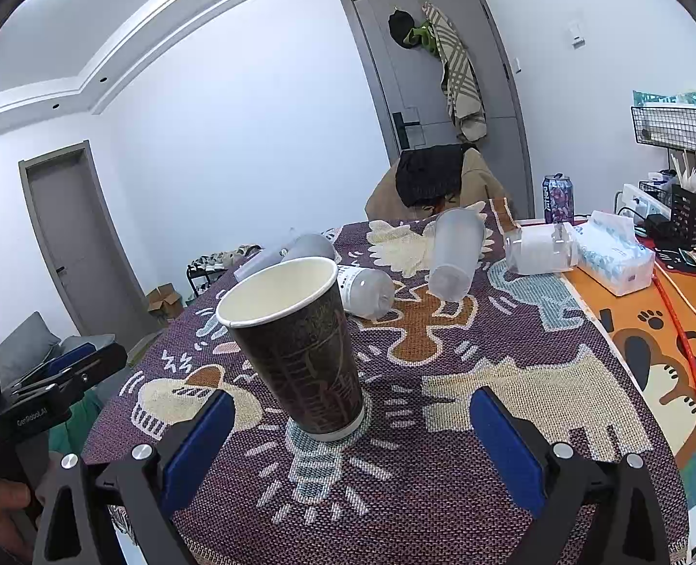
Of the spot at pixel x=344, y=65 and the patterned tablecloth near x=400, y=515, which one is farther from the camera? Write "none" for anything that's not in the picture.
The spot at pixel x=344, y=65.
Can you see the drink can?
Yes.
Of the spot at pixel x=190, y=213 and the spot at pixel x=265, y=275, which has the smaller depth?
The spot at pixel x=265, y=275.
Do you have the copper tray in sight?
No.
